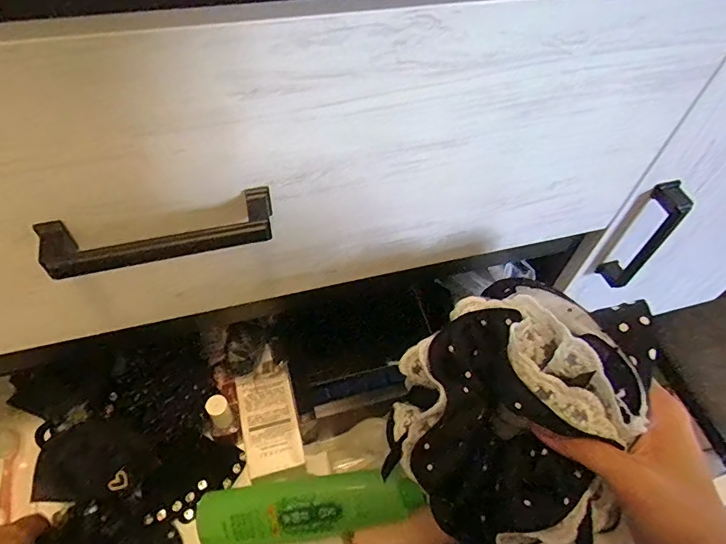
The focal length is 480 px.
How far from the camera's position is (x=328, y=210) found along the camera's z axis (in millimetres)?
288

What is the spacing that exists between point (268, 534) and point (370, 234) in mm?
255

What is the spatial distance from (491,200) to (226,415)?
283 mm

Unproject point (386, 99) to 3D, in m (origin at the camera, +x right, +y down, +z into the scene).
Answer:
(0.011, -0.085, 0.238)

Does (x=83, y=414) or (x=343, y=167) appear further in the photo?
(x=83, y=414)

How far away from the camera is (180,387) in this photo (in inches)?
16.85

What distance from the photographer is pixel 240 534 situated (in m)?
0.383

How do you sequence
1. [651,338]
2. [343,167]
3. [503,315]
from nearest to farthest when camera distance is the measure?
[343,167]
[503,315]
[651,338]

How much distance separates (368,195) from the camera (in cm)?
28.9

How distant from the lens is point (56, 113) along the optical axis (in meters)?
0.198

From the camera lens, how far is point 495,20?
22.1 cm

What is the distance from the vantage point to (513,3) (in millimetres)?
214

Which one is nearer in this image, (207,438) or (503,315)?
(503,315)

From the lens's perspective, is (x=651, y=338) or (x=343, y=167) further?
(x=651, y=338)

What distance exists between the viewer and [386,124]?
252 millimetres

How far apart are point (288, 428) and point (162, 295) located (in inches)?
7.33

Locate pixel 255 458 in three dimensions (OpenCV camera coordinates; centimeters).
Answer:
(-9.4, 16.3, 41.9)

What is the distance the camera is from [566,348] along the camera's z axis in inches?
10.54

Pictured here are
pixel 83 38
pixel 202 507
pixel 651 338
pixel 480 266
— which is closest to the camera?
pixel 83 38

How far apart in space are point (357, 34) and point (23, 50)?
0.423 feet

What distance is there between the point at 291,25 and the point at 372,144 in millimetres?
79

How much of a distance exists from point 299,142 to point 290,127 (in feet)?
0.035

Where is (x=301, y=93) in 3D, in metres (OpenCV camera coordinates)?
(-0.028, -0.082, 0.220)
